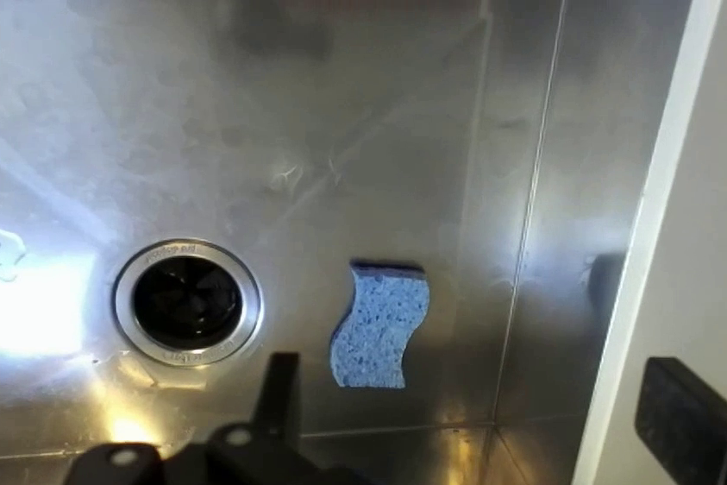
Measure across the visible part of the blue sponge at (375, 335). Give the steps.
True span ~ 11.6 cm
Edge pixels: (363, 388), (394, 263)
Apparent span = sqrt((394 - 363)**2 + (388 - 263)**2) = 129 px
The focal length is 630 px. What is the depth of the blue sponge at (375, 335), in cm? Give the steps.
Depth = focal length * true span / apparent span = 630 * 11.6 / 129 = 56.7 cm
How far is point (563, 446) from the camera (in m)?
0.511
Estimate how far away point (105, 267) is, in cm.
49.3
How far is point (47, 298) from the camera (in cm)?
49.7
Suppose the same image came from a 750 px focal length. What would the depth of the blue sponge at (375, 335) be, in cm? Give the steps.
Depth = focal length * true span / apparent span = 750 * 11.6 / 129 = 67.4 cm
